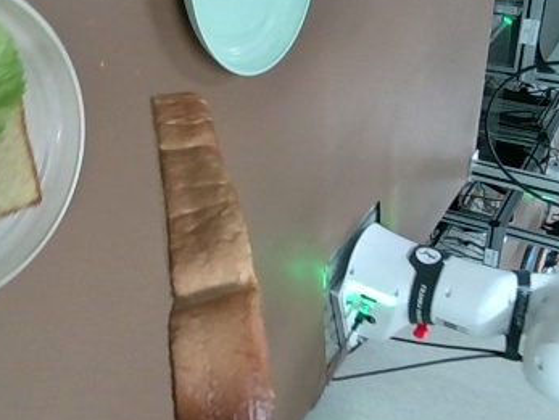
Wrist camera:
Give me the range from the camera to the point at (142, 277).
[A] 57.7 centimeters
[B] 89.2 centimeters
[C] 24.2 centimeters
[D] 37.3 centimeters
[A]
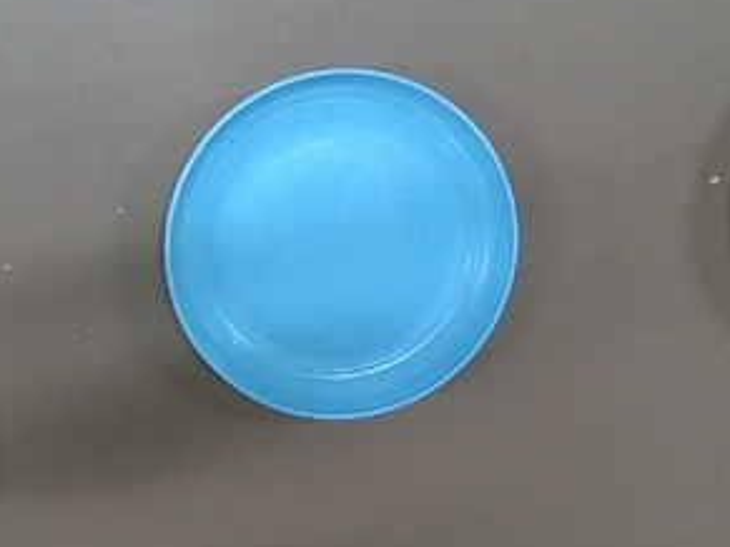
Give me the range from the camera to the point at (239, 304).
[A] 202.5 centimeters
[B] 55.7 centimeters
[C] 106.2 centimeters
[B]
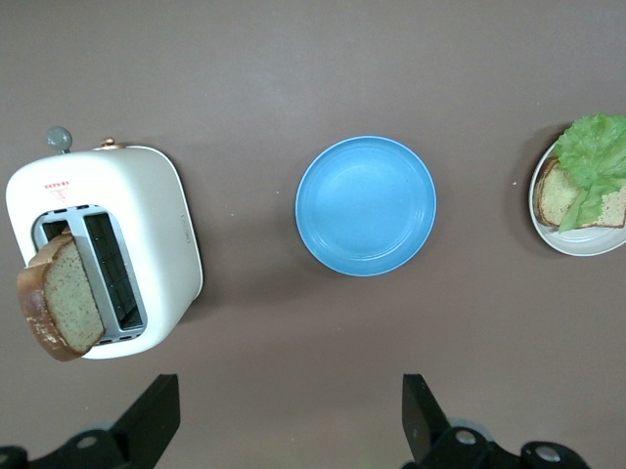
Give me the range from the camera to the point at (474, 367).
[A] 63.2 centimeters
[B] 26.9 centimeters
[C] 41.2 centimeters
[A]
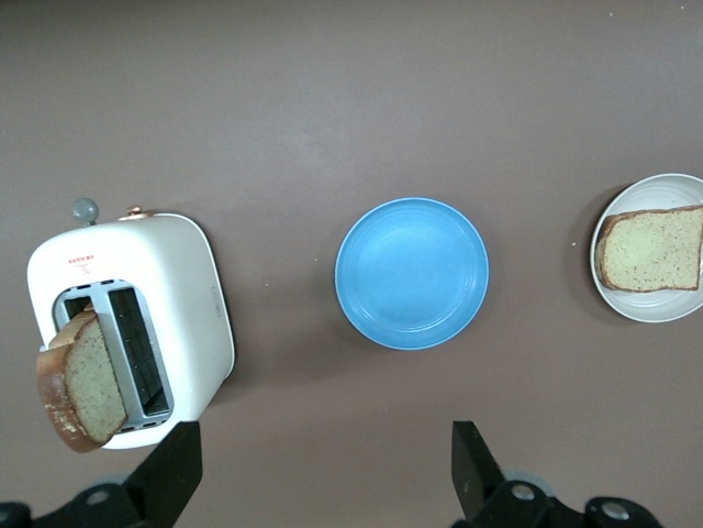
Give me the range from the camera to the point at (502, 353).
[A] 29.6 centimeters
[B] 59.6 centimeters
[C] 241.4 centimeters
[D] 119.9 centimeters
[B]
